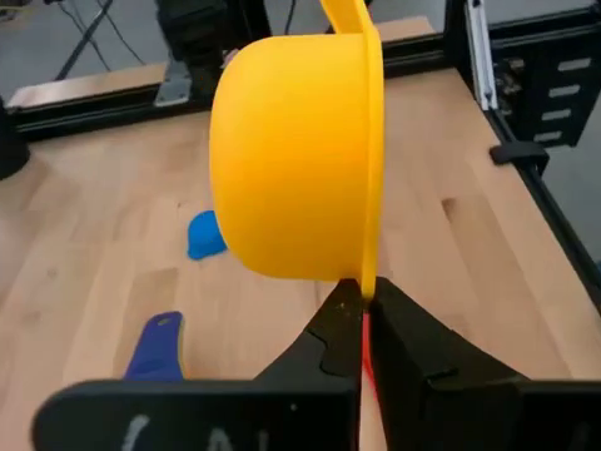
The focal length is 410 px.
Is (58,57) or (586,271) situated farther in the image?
(58,57)

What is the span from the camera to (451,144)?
1.554ft

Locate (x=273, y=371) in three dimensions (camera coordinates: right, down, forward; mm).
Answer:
(-4, 22, 61)

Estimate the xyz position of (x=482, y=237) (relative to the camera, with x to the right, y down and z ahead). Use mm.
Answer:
(176, 12, 381)

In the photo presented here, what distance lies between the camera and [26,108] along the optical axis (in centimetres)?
66.9

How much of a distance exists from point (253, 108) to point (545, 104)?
0.672 meters

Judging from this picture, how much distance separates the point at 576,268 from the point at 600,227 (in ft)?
4.172

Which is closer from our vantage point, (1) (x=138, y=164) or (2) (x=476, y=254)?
(2) (x=476, y=254)

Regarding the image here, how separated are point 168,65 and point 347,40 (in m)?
0.660

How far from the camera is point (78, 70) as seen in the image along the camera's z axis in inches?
110.18

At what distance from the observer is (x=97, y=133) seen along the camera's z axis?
628 mm

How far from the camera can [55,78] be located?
2.829m

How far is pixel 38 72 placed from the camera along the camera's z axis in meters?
2.967

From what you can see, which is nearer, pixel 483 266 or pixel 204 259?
pixel 483 266

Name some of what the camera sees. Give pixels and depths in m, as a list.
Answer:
- light blue cup (207, 234): 0.426 m
- yellow cup (297, 163): 0.092 m
- dark blue handle (154, 347): 0.308 m

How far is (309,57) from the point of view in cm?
9.7

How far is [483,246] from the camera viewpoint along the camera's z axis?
1.228ft

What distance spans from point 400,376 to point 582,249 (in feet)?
1.218
